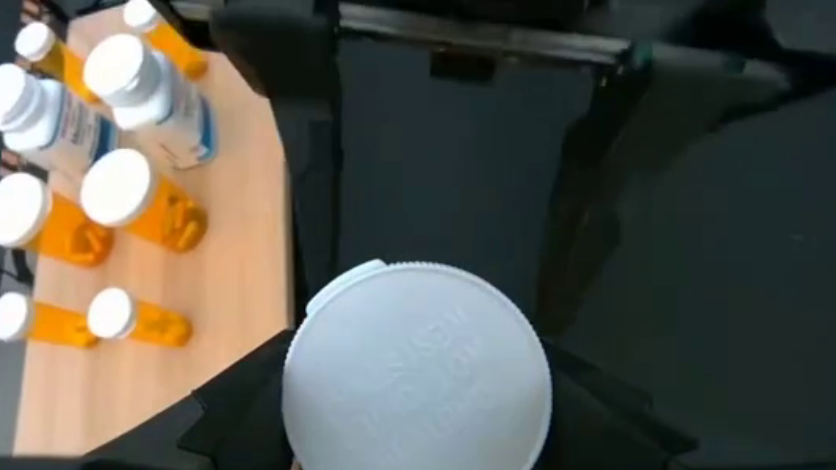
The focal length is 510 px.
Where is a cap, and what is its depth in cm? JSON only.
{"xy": [121, 179], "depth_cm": 27.9}
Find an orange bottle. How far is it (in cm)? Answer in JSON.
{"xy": [33, 220], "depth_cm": 29.0}
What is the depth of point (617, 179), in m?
0.127
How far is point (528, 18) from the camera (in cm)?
12.1
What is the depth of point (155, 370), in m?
0.315
